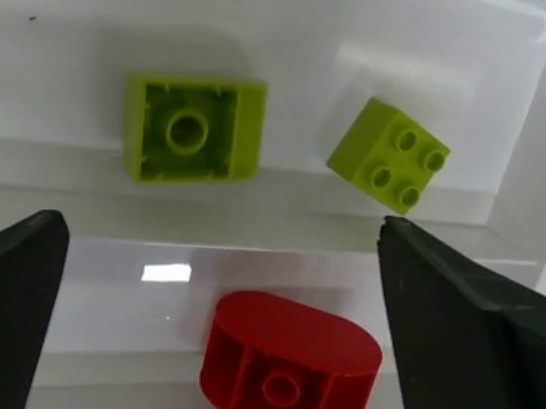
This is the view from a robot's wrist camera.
> Could you tell me the width of the lime green lego at <384, 155>?
3.5 centimeters.
> Depth to the lime green lego at <384, 155>, please.
21.0 centimeters.
